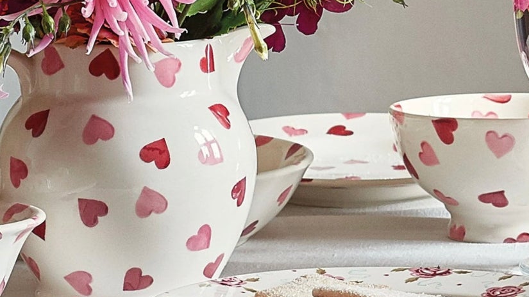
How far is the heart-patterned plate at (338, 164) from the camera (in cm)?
186.7
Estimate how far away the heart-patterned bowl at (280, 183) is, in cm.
164.8
